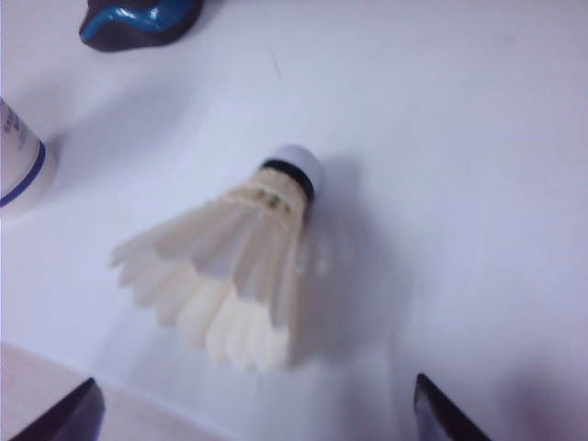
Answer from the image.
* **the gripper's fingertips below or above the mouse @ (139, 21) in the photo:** below
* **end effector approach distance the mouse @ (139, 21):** 24.5 cm
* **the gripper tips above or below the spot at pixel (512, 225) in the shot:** below
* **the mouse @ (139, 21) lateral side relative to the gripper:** left
